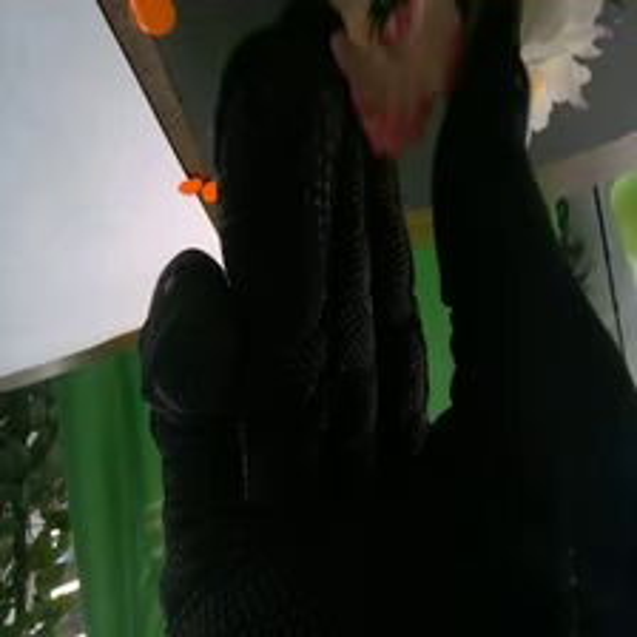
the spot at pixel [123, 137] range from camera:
0.137 m
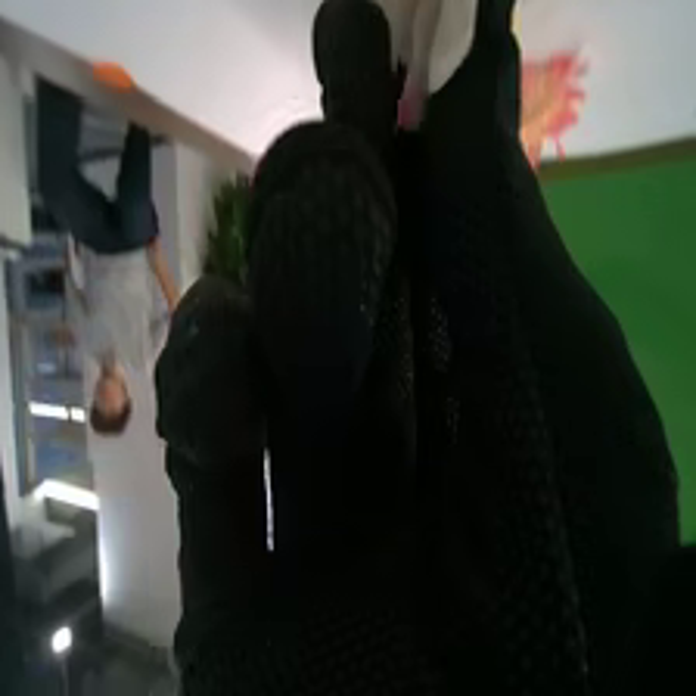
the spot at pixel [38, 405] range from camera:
3.714 m
